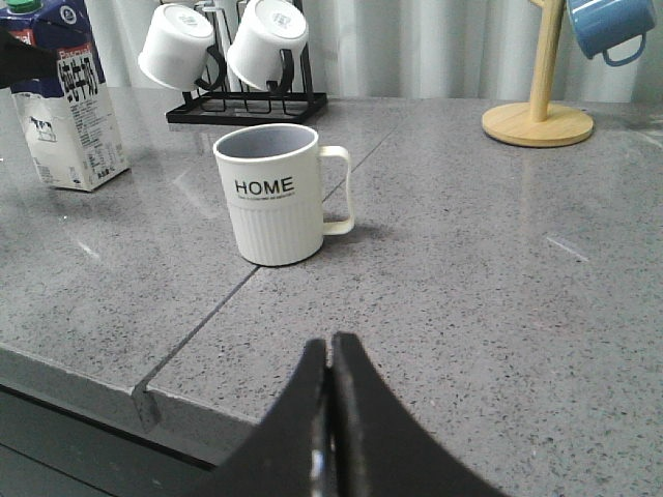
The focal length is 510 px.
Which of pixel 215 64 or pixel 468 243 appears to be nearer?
pixel 468 243

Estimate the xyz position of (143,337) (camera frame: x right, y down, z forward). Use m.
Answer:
(-0.130, 0.071, 0.360)

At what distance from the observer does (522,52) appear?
0.72m

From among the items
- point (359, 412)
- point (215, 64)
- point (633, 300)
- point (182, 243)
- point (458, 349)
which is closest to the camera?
point (359, 412)

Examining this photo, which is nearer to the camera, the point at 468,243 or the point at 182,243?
the point at 468,243

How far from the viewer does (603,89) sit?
2.316 ft

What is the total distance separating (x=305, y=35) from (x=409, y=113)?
7.23 inches

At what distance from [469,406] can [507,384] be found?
2.8 cm

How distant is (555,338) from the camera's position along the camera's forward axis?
1.059 feet

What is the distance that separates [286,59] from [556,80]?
1.260ft

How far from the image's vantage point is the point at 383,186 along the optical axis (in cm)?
53.5

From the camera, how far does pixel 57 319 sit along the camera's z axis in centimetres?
38.7

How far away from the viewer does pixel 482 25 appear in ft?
2.42

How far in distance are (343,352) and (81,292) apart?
373 mm

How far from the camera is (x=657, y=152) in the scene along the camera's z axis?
54.5 centimetres

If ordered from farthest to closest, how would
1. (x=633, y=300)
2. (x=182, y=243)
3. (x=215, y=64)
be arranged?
(x=215, y=64) > (x=182, y=243) > (x=633, y=300)

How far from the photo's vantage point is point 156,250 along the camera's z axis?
463 millimetres

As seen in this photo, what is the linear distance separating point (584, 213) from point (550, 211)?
28 millimetres

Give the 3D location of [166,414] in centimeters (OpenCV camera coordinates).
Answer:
(-10.1, 11.1, 32.0)

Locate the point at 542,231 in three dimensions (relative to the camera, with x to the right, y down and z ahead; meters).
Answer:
(0.180, -0.004, 0.432)

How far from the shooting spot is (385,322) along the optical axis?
0.35m

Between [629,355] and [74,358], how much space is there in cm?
35.3

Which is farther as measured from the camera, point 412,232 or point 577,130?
point 577,130
